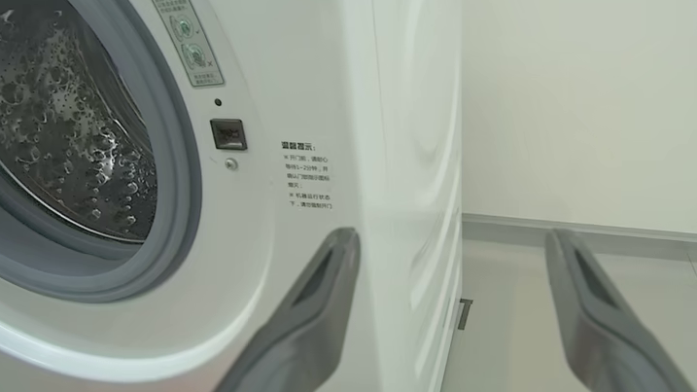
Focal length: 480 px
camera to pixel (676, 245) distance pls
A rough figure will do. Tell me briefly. Estimated at 90 centimetres.
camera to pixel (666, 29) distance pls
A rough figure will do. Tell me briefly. Estimated at 66 centimetres.
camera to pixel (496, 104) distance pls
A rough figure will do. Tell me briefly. Estimated at 83 centimetres.
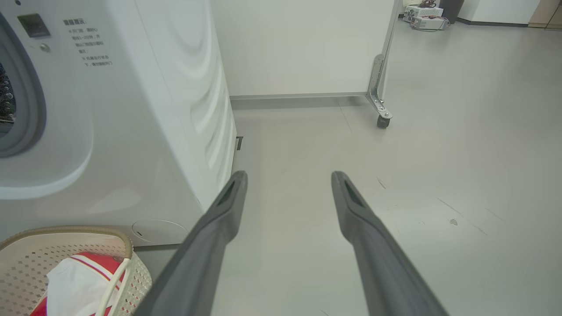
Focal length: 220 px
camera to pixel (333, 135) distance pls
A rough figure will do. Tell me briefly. Estimated at 81 centimetres.
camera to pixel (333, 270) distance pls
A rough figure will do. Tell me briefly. Estimated at 45 centimetres.
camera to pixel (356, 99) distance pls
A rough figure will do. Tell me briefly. Estimated at 101 centimetres.
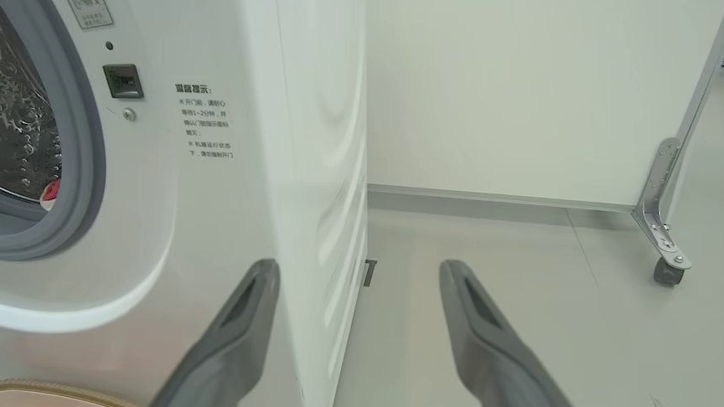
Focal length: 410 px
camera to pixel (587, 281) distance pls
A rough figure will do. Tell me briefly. Estimated at 78 centimetres.
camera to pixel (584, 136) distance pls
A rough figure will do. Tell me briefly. Estimated at 81 centimetres.
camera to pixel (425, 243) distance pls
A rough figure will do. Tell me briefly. Estimated at 87 centimetres.
